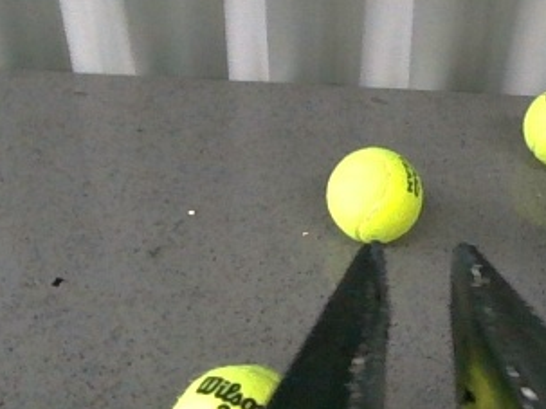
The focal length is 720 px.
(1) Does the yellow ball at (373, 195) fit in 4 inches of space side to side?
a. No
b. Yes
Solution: b
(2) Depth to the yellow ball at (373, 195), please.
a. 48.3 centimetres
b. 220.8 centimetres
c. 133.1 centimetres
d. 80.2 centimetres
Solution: a
